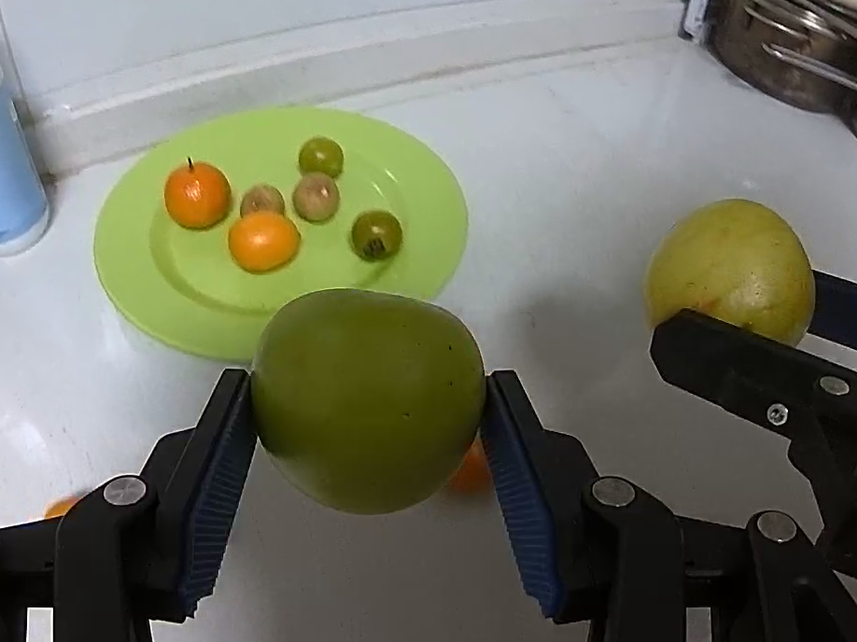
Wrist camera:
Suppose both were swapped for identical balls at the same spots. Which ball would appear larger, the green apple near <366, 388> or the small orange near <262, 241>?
The green apple.
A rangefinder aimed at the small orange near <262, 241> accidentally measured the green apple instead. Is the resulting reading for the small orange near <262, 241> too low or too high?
Too low.
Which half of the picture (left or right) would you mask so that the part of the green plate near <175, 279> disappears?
Left.
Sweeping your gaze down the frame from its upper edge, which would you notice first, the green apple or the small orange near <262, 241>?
The small orange.
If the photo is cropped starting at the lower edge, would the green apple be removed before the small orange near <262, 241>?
Yes.
